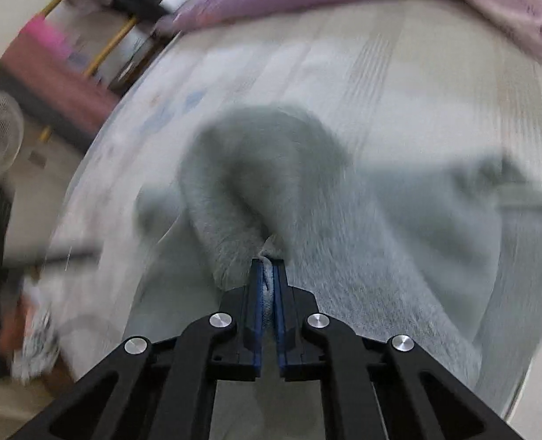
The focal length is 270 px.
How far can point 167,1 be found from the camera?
105.8cm

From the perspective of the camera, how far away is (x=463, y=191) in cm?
20.2

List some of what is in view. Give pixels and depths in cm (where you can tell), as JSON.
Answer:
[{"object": "bench", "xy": [57, 81], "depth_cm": 76.8}, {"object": "sweatshirt", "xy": [286, 200]}]

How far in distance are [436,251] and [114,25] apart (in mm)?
1647

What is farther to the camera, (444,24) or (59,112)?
(59,112)

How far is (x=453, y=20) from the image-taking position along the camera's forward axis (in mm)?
291

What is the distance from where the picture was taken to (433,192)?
8.48 inches

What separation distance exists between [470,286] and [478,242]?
1.49 inches

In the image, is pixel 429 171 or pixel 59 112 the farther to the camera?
pixel 59 112

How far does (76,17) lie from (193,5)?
2.887 feet

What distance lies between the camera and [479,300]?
16.3 cm

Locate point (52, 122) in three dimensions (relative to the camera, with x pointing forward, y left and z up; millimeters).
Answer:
(826, 938, 405)

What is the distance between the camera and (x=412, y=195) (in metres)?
0.224

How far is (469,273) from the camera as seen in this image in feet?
0.575

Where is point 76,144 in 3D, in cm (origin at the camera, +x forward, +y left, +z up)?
(96.4, 88.4, 33.0)

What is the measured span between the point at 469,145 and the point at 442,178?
0.186 ft

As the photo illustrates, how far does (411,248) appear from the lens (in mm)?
205
